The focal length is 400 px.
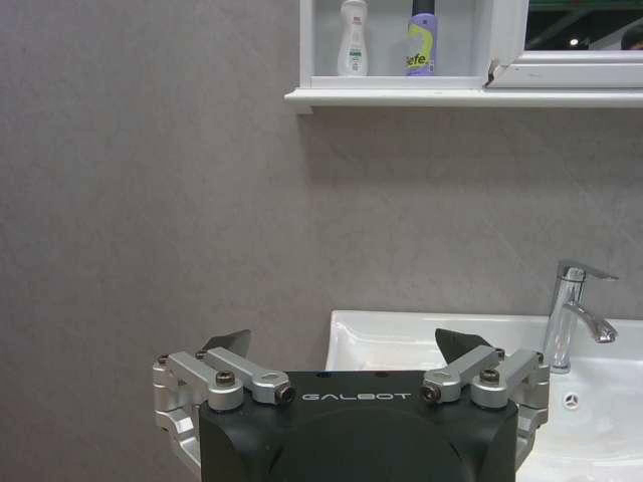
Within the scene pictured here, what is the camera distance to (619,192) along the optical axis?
699 millimetres

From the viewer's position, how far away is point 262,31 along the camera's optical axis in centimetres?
68.9

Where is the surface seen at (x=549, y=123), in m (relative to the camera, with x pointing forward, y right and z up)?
(0.685, 0.394, 0.217)

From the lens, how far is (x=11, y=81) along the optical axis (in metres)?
0.74

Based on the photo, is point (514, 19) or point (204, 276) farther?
point (204, 276)

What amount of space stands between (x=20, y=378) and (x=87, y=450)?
22.0 cm

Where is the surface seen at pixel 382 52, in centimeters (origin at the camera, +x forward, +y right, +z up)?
(68.0, 10.2, 33.6)

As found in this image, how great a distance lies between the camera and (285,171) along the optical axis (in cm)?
73.2

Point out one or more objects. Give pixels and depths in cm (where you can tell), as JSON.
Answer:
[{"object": "white bottle", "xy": [352, 38], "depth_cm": 61.0}, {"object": "dark cap", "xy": [424, 6]}]

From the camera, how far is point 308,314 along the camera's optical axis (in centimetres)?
78.6

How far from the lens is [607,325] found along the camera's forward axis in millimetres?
558

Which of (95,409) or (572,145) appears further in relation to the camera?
(95,409)

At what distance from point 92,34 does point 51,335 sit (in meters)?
0.61

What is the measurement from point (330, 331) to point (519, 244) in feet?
1.30

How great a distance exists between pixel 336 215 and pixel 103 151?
1.509 ft

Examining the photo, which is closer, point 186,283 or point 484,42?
point 484,42

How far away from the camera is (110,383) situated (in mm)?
851

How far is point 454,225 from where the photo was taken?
2.394 ft
